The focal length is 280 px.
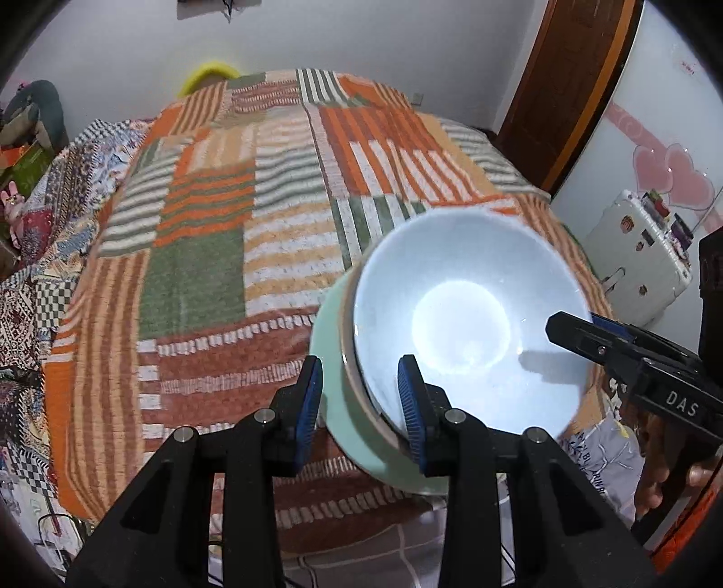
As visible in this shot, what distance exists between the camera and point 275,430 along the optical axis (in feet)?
0.239

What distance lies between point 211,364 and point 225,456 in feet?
0.460

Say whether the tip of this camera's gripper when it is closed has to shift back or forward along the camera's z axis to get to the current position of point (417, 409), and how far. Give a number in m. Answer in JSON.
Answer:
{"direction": "back", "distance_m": 0.049}

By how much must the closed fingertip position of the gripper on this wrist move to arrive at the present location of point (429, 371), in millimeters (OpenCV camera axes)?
(37, 8, 13)

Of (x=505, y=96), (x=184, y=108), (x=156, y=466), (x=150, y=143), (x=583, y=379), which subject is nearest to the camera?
(x=156, y=466)

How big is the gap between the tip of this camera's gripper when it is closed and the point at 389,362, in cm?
1.4

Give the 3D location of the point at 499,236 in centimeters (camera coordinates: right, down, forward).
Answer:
(8.1, -3.3, 14.8)

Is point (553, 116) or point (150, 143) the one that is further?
point (553, 116)

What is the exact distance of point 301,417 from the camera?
8.0 centimetres

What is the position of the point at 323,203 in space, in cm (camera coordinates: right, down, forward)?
(-3.6, -8.2, 24.6)

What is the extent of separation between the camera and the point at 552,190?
1.074 m

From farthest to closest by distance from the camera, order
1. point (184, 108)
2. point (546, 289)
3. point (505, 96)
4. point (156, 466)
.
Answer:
point (505, 96) > point (184, 108) > point (546, 289) > point (156, 466)

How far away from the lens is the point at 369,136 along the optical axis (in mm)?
324

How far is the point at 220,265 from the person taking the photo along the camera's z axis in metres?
0.217

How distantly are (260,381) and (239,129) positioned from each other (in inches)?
14.47

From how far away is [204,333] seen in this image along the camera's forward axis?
190mm

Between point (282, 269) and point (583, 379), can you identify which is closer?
point (583, 379)

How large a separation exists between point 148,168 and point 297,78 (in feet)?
1.595

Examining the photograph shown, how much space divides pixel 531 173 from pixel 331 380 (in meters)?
2.184

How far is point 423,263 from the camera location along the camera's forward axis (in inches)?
6.02

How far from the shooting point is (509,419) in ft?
0.401

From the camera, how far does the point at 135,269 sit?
0.674ft

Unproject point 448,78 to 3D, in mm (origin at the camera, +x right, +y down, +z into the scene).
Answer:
(579, -1445, 1394)

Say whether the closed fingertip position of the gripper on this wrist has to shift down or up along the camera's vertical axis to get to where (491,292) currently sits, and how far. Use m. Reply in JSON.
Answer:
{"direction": "up", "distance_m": 0.035}

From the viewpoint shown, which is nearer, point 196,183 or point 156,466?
point 156,466

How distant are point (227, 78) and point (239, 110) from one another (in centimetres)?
90.7

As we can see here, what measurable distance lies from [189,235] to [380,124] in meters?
0.290
